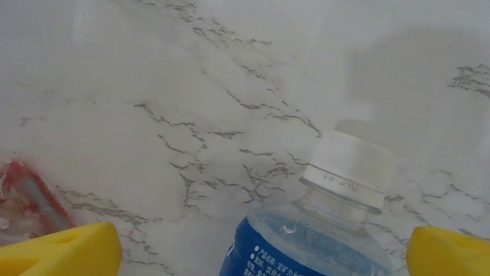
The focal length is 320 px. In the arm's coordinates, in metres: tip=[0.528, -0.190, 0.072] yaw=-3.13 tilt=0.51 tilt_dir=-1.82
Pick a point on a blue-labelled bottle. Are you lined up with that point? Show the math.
Blue-labelled bottle: at (304, 274)
Going straight down, the gripper lands at: (257, 227)
Gap right in the image ≈ 0.013 m
Gap up in the image ≈ -0.010 m
Image right, in the arm's axes = (cos(yaw), sin(yaw)) = (cos(-3.13), sin(-3.13)) = (-1.000, -0.012)
Image up, in the arm's axes = (-sin(yaw), cos(yaw)) = (0.012, -1.000)
Move = gap right · image right + gap up · image up = 0.013 · (-1.000, -0.012) + (-0.010) · (0.012, -1.000) = (-0.013, 0.010) m
Goal = tip + move = (0.528, -0.190) + (-0.013, 0.010) = (0.515, -0.180) m
Distance to move = √((-0.013)² + 0.010²) = 0.016 m
Lined up (within 0.02 m)? 0.016 < 0.02, so yes
